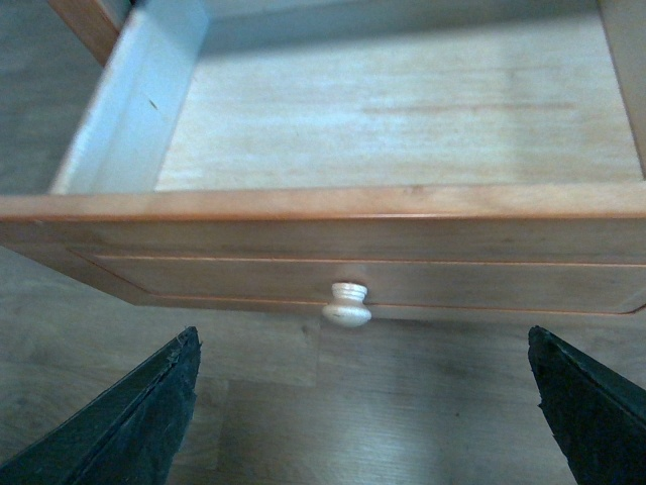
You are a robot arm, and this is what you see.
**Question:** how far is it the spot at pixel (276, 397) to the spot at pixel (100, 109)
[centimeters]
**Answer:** 40.2

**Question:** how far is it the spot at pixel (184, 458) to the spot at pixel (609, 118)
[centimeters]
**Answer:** 57.4

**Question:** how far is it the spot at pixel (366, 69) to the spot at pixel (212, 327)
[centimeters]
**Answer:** 42.0

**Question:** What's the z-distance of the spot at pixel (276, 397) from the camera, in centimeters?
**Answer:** 52.5

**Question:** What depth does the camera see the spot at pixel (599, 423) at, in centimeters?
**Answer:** 7.6

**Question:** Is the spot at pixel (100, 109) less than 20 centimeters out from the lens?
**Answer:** No

